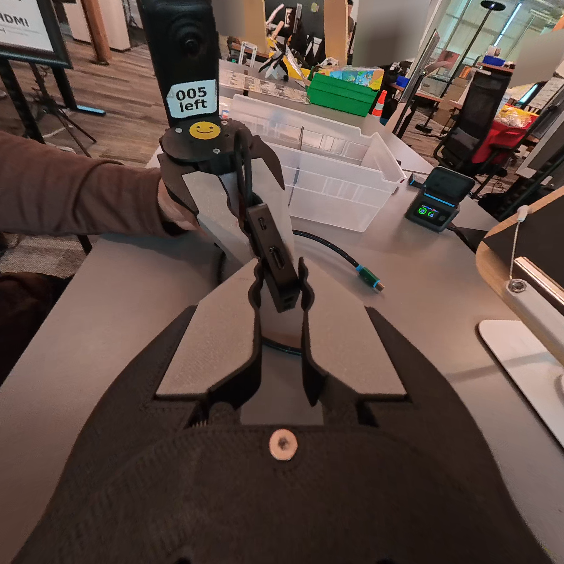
Q1. Is it the spot at pixel <267, 13> or the spot at pixel <297, 18> that's farther from the camera?
(A) the spot at pixel <267, 13>
(B) the spot at pixel <297, 18>
A1. A

Q2. Depth of the spot at pixel <333, 105> from the viewer?
(A) 2257 mm
(B) 1035 mm
A2. B

Q3. What's the distance from my viewpoint to the spot at pixel <382, 153>?
(A) 407 mm
(B) 723 mm
(C) 1285 mm
A3. A

Q4. in the picture how much farther away the spot at pixel <405, 201> is than the spot at pixel <552, 328>
(A) 339 mm
(B) 476 mm
A4. A

Q5. How far into the scene is the spot at pixel <236, 217>, counting from the camera?
(A) 164 mm
(B) 116 mm
A5. A

